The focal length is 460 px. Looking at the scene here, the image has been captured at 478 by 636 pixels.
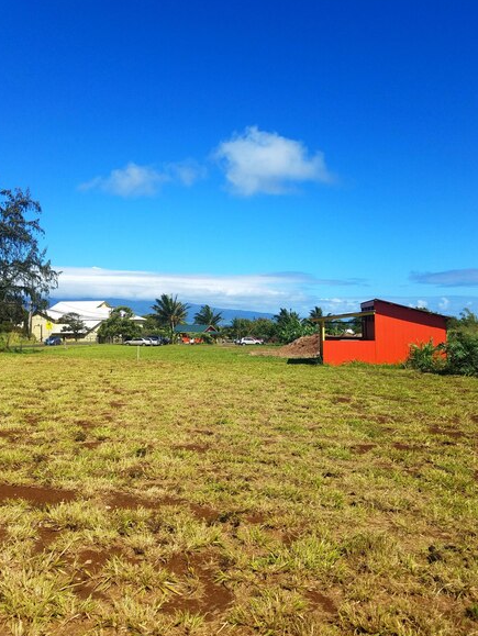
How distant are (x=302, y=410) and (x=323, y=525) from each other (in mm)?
5659

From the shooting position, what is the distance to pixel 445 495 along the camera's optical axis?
14.8ft

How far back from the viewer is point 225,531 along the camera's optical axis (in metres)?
3.72

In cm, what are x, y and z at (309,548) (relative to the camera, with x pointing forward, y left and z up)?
(338, -52, -170)

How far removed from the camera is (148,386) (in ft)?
43.8

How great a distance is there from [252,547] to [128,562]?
2.96 feet

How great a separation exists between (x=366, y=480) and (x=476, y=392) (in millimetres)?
9041

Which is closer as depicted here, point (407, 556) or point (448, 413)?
point (407, 556)

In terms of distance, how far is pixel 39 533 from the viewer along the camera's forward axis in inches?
144

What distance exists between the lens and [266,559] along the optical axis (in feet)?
10.7

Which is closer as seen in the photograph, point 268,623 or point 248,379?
point 268,623

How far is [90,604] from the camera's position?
8.98ft

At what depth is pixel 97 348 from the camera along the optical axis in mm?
41629

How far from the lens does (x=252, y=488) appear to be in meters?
4.71

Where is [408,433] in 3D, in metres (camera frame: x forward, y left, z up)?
(7.31, -2.71, -1.85)

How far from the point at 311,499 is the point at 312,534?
2.52ft

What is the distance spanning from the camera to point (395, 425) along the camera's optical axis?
7.97 m

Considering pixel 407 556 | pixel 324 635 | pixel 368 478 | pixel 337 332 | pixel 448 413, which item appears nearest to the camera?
pixel 324 635

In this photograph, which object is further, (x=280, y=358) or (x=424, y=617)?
(x=280, y=358)

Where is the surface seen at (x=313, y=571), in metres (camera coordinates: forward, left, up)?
(3.11, -0.51, -1.71)

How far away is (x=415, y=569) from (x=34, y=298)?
116 feet

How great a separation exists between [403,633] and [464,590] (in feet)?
2.19

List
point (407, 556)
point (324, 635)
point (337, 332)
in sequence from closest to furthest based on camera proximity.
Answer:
point (324, 635), point (407, 556), point (337, 332)
